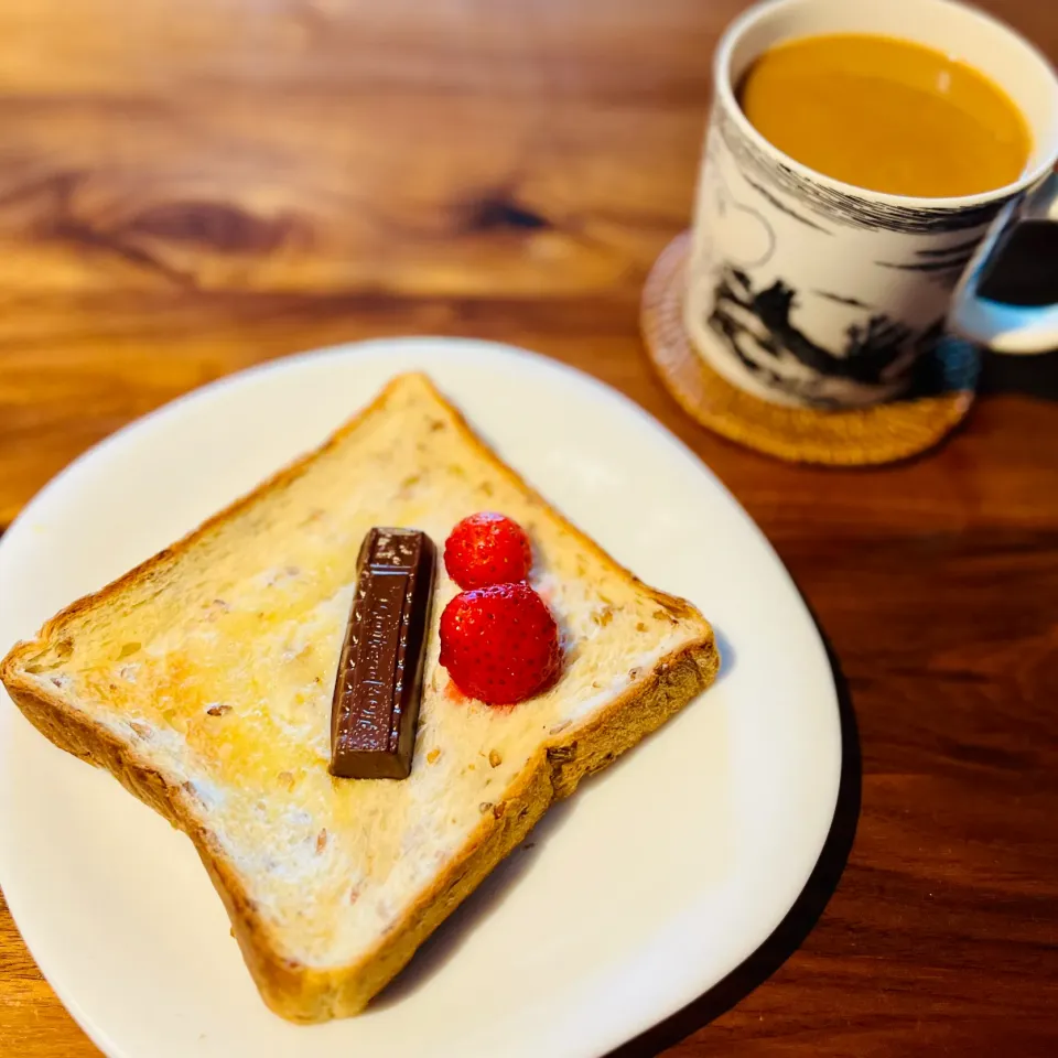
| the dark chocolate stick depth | 34.1 centimeters |
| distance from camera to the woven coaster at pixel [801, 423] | 41.6 centimeters |
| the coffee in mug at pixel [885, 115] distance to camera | 38.3 centimeters |
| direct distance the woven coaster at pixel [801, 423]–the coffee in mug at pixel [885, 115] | 8.4 centimeters |
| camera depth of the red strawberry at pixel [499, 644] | 33.6 centimeters |
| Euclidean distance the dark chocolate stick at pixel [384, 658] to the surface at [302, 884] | 5.2 centimeters |
